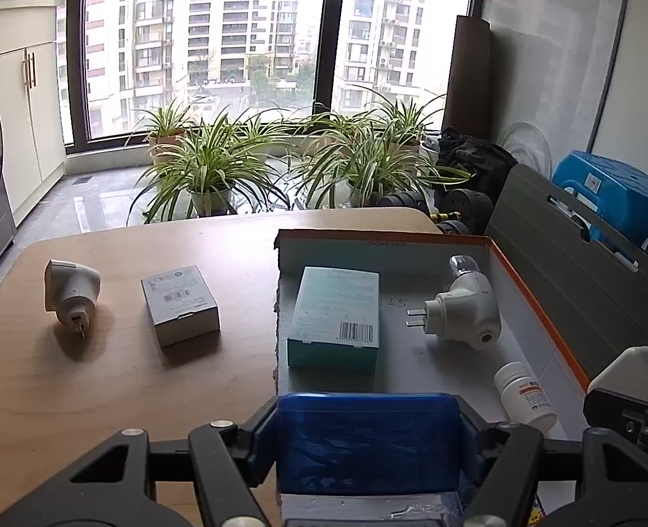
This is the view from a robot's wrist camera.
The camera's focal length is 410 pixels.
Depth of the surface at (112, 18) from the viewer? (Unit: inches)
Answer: 56.9
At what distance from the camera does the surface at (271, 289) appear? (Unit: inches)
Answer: 15.8
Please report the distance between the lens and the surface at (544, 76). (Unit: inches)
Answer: 50.8
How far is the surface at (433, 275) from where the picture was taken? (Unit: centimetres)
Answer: 42.6
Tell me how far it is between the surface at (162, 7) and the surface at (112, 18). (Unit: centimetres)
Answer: 24.1
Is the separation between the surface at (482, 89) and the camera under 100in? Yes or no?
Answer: Yes.
